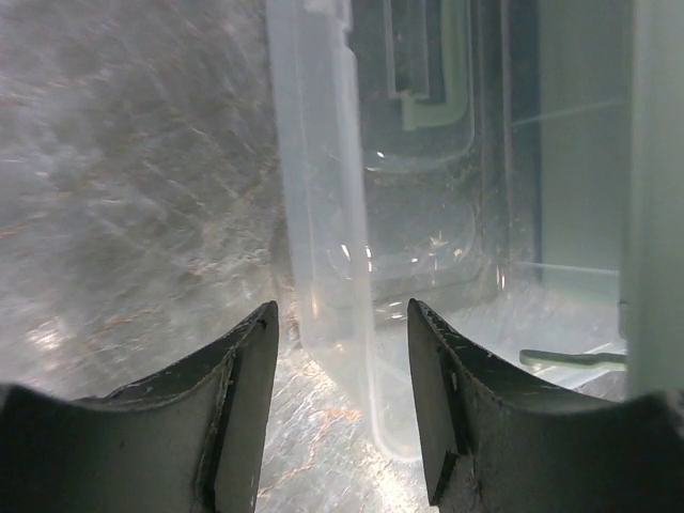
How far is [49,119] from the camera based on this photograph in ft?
0.616

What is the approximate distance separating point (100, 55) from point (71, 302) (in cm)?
11.8

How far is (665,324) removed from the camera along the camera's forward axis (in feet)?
0.319

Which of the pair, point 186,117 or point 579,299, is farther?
point 579,299

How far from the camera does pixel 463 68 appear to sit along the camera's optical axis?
30.9 centimetres

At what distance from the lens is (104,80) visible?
0.197 m

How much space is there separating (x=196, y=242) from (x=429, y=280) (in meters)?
0.166

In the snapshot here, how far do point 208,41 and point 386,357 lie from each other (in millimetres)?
223

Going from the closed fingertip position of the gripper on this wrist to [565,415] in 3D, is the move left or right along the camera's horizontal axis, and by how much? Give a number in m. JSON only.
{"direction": "right", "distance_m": 0.025}

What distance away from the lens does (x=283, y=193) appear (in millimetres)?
247

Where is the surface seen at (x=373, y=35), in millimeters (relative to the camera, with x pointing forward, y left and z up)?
(269, -16, 144)

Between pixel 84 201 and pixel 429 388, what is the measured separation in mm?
181

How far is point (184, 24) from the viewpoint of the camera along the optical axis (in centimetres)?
21.3

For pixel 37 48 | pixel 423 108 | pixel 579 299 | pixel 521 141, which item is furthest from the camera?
pixel 579 299

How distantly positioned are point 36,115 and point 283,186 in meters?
0.120

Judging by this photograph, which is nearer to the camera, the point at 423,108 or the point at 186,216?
the point at 186,216

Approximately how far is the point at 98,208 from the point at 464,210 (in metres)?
0.242

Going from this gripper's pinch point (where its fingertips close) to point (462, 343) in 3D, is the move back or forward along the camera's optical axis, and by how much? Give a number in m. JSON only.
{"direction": "back", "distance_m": 0.046}

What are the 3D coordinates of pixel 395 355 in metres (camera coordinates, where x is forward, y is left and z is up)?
(0.298, -0.034, -0.069)

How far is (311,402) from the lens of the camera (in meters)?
0.267

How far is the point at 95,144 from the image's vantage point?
19.7 cm

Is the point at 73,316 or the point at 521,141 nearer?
the point at 73,316

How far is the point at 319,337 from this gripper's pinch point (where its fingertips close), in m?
0.121

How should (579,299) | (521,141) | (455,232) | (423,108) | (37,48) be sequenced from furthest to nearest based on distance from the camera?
(579,299) → (521,141) → (455,232) → (423,108) → (37,48)

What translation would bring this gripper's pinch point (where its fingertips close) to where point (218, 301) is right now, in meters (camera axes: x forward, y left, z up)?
(0.084, 0.070, -0.005)

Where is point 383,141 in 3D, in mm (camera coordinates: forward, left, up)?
(279, -23, 77)

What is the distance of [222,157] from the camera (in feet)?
0.746
